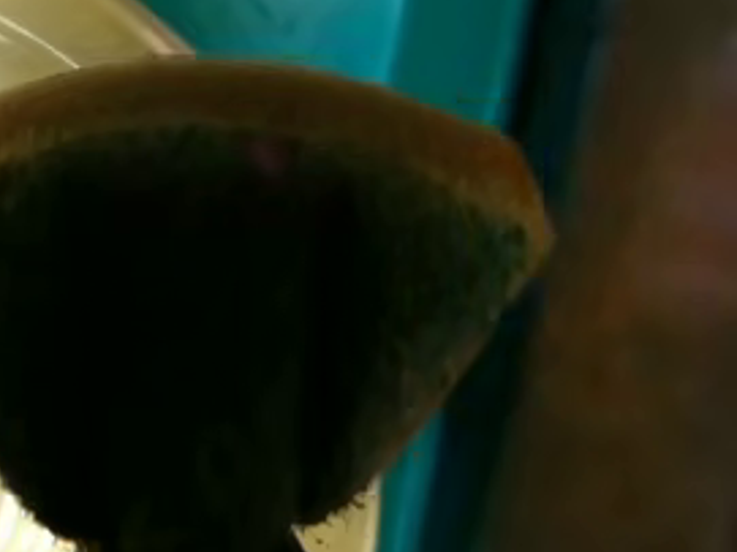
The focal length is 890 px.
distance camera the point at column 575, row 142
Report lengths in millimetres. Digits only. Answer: 148
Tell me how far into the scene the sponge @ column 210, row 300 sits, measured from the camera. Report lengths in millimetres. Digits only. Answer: 66
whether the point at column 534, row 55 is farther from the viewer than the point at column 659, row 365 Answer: No
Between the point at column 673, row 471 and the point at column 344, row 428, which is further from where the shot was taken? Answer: point at column 673, row 471
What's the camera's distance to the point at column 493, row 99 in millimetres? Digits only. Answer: 132
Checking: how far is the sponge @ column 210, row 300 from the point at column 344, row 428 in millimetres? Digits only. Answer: 17
